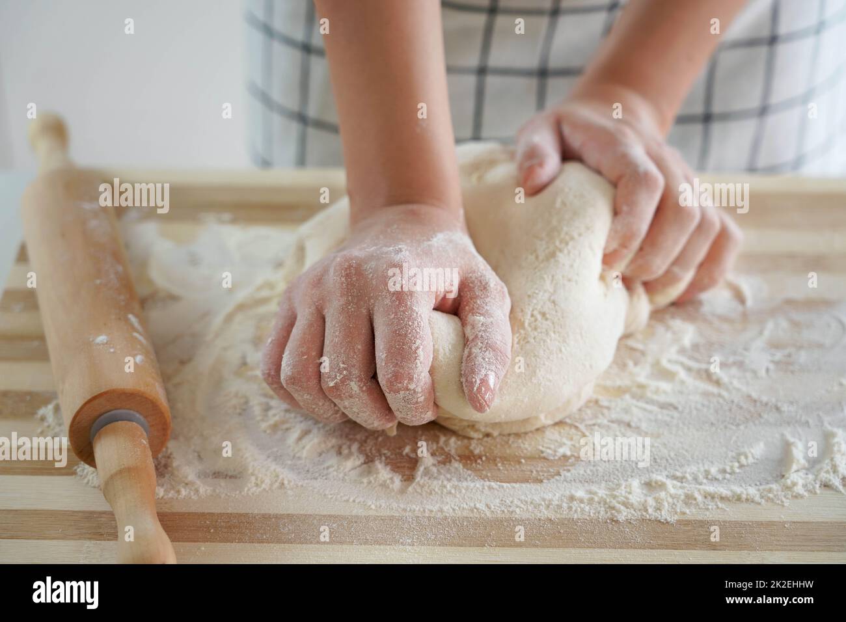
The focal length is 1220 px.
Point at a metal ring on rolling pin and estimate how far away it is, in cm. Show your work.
Location: (118, 418)
Opposite edges: (92, 424), (146, 419)
Span in the image = √((146 - 92)² + (424 - 419)²) = 54 px
True span ≈ 2.2 cm
Depth = focal length · true span / span in the image = 1220 · 2.2 / 54 = 49.7 cm
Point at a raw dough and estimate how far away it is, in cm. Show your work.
Location: (535, 283)
Opposite edges: (459, 148), (588, 397)
Span in the image = √((588 - 459)² + (397 - 148)²) = 280 px
True span ≈ 12.8 cm
Depth = focal length · true span / span in the image = 1220 · 12.8 / 280 = 55.8 cm
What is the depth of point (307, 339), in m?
0.501
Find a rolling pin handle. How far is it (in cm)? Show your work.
Location: (131, 487)
Opposite edges: (112, 411), (148, 562)
Span in the image = √((148 - 112)² + (562 - 411)²) = 155 px
True span ≈ 6.1 cm
Depth = focal length · true span / span in the image = 1220 · 6.1 / 155 = 48.0 cm
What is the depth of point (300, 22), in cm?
71.1
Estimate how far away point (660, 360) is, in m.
0.594
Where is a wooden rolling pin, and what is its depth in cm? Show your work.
Location: (96, 340)
Opposite edges: (42, 113), (151, 560)
Span in the image = √((151 - 42)² + (560 - 113)²) = 460 px
True span ≈ 19.8 cm
Depth = focal length · true span / span in the image = 1220 · 19.8 / 460 = 52.5 cm
